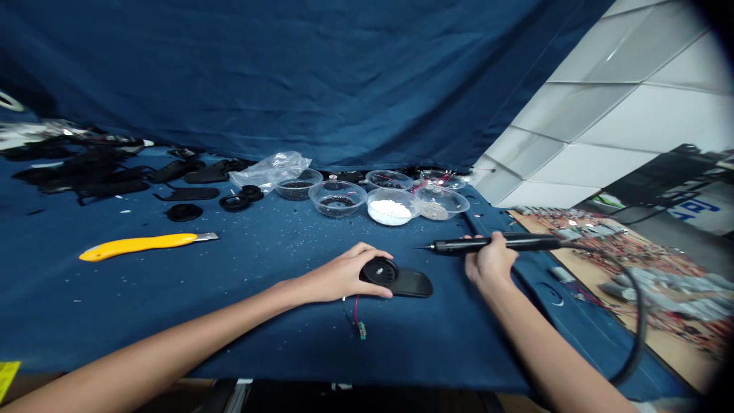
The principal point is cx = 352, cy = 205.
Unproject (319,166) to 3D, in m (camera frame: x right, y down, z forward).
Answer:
(-0.102, -0.161, 0.555)

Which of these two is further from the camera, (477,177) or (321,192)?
(477,177)

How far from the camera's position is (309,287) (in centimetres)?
22.7

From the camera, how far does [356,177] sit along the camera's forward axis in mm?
591

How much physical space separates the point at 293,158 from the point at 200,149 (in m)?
0.326

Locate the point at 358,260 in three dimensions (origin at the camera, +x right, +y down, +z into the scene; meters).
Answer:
(0.009, 0.106, 0.264)

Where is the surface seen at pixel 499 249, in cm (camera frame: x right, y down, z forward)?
(24.1, 9.4, 29.6)

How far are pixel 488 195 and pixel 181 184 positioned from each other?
3.003 ft

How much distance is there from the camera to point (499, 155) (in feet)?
1.865

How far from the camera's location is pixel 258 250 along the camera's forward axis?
34.1 cm

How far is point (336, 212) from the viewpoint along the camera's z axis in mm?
450

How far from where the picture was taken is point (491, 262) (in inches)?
10.94

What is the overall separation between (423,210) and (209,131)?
26.71 inches

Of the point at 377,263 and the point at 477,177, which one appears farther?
the point at 477,177

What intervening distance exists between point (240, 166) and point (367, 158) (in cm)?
40.0

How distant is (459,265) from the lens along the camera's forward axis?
36.7cm

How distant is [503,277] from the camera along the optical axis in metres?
0.260

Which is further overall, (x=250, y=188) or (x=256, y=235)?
(x=250, y=188)

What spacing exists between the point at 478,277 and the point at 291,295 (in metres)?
0.277

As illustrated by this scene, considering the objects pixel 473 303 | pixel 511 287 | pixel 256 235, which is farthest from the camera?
pixel 256 235

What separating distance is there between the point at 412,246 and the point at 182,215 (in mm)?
504

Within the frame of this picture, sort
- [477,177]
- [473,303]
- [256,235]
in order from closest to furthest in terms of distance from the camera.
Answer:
[473,303], [256,235], [477,177]

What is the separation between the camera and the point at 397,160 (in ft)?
1.901
